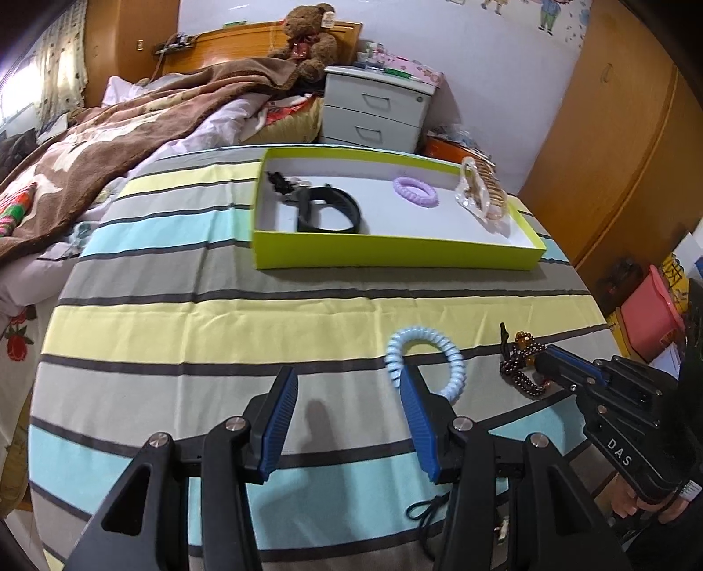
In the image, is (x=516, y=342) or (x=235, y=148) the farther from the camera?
(x=235, y=148)

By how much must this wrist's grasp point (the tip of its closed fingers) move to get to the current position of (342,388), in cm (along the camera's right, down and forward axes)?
(-0.3, 1.3, 1.5)

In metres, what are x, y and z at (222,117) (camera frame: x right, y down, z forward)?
(-0.314, -0.467, 0.510)

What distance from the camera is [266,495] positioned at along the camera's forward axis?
0.103 m

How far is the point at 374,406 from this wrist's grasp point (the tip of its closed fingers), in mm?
30

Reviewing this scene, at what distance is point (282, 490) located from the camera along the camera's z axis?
0.348 ft

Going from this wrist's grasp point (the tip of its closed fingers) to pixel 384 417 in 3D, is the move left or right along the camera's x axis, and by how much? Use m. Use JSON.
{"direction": "right", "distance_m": 0.020}

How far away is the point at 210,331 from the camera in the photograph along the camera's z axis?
0.492 ft

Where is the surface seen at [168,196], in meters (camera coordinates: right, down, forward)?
(-0.191, -0.113, 0.226)

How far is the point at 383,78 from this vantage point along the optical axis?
0.701 meters

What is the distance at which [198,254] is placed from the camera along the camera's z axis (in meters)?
0.184

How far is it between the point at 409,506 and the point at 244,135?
33.13 inches

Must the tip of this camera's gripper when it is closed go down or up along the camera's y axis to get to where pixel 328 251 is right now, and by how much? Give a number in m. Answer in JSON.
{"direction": "up", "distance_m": 0.069}

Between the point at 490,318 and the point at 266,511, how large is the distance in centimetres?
20.2

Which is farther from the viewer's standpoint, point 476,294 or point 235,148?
point 235,148

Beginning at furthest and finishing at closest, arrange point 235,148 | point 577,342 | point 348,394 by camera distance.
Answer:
point 235,148
point 577,342
point 348,394

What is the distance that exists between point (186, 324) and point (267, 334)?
55mm

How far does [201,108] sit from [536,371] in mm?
924

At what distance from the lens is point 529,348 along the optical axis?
0.536ft

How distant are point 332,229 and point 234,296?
9.9 centimetres

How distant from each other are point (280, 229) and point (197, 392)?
141 millimetres

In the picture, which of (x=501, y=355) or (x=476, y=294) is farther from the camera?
(x=476, y=294)

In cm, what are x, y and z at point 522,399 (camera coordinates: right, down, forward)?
(12.5, 7.0, 15.5)

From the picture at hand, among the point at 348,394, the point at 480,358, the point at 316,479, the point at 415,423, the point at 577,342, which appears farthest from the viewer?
the point at 577,342

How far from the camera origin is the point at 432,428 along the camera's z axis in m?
0.077

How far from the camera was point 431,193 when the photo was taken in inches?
11.12

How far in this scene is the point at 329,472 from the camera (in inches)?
4.56
